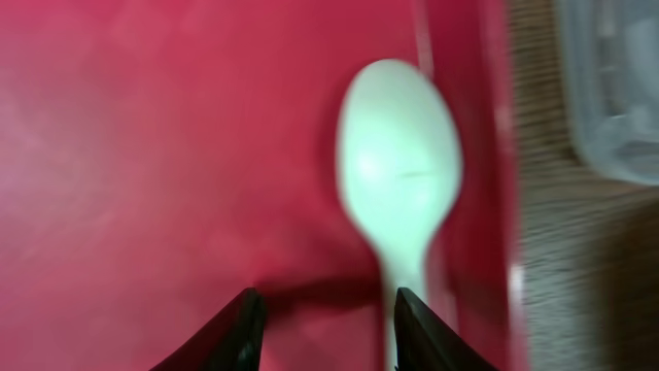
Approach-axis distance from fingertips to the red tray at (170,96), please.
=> 19 mm
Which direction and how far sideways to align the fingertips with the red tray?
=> Left by 41 mm
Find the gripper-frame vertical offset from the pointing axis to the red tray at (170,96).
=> Up by 55 mm
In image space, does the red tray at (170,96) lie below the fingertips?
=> No
